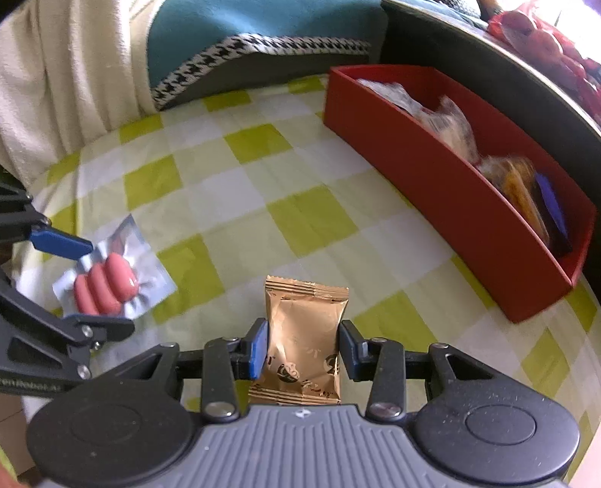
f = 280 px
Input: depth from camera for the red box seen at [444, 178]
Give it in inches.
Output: 8.0 inches.
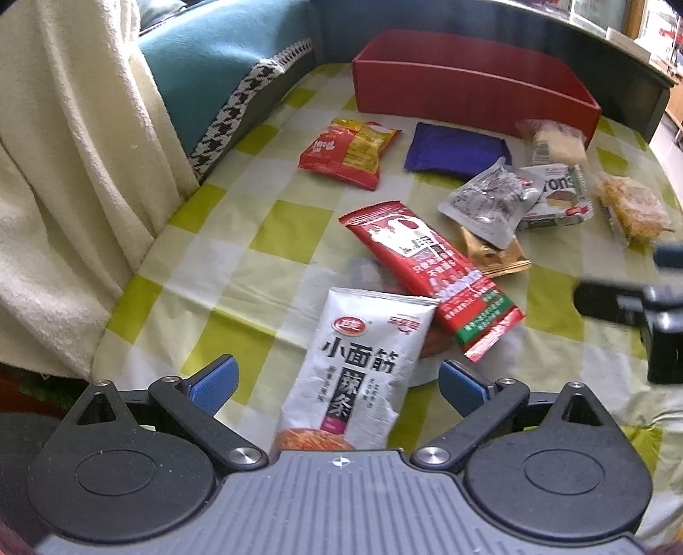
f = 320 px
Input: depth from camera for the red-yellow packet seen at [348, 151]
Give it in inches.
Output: 10.9 inches.
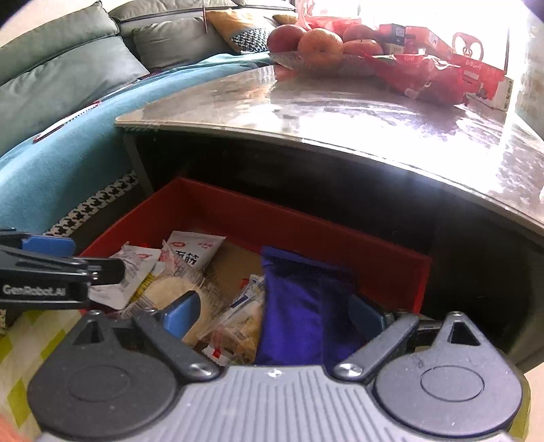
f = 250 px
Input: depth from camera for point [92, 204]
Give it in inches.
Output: 11.3 inches.
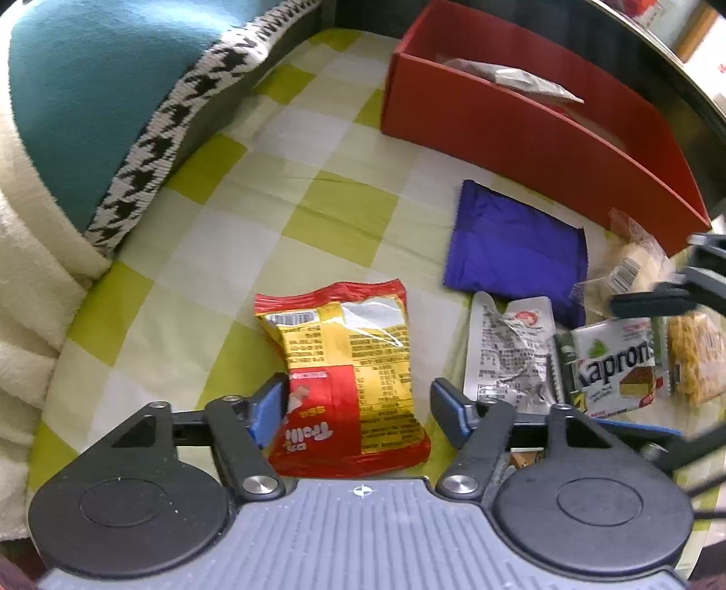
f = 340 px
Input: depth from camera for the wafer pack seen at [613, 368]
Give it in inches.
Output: 6.2 inches.
